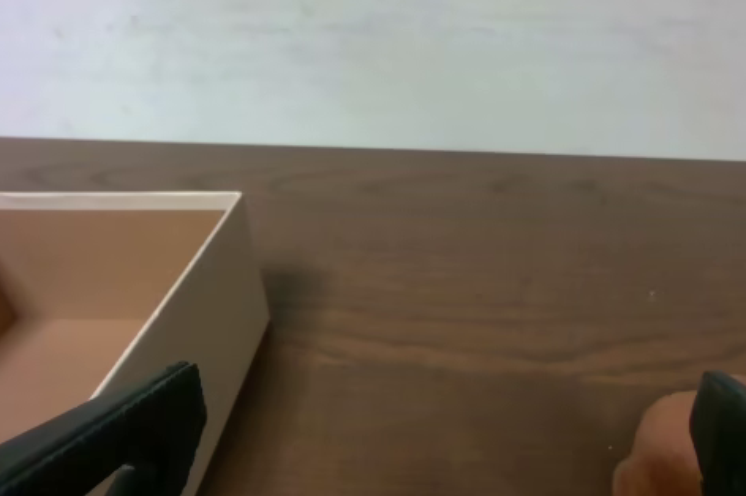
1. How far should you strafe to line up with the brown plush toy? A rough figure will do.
Something like 4 inches to the right.
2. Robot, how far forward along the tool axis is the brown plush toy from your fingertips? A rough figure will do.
3 inches ahead.
